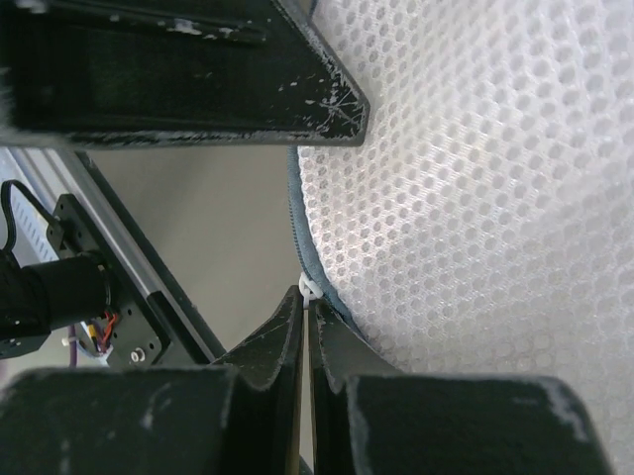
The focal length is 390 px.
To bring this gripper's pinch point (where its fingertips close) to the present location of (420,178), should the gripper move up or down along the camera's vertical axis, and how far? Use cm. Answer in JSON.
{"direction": "up", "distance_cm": 3.7}

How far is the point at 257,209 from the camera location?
27.9 centimetres

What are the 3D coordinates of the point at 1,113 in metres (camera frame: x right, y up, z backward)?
(-0.051, 0.021, -0.062)

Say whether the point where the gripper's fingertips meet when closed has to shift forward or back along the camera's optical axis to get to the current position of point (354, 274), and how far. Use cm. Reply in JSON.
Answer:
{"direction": "back", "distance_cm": 3.7}

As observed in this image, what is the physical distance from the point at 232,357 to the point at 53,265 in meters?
0.346

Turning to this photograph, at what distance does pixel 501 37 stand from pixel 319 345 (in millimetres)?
86

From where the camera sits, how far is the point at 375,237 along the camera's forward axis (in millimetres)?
111

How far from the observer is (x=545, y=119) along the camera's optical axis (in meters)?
0.094

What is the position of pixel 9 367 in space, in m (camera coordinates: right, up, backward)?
(-0.447, -0.184, -0.557)

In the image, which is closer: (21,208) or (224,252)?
(224,252)

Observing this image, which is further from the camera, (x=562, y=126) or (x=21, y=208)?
(x=21, y=208)

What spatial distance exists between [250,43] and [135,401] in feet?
0.241

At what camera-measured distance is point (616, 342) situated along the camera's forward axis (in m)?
0.092

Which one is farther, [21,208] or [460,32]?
[21,208]

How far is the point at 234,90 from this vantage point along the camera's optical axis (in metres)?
0.082

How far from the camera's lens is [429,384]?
33 millimetres

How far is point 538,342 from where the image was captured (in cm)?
10.1

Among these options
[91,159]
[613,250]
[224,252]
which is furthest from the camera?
[91,159]

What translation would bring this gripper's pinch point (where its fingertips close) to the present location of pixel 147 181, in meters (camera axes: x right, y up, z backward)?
(-0.145, 0.072, -0.190)

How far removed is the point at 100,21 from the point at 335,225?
0.239 feet

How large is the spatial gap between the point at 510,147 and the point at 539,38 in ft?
0.084

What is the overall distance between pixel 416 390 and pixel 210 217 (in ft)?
0.946

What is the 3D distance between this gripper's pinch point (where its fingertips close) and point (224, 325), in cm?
18.7

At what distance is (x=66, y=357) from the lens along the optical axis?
1.508 ft

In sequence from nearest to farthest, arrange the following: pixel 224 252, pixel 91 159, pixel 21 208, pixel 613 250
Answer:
pixel 613 250 < pixel 224 252 < pixel 91 159 < pixel 21 208

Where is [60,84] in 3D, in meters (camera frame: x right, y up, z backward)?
(-0.045, 0.027, -0.067)

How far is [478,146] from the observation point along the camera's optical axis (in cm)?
10.0
